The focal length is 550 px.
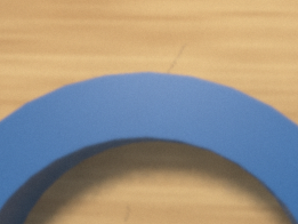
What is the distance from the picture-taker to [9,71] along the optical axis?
14.5 centimetres

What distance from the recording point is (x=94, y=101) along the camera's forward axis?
0.117 m

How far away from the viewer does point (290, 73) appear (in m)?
0.136

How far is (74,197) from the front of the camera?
0.140 metres

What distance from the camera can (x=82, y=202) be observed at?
14.0 centimetres
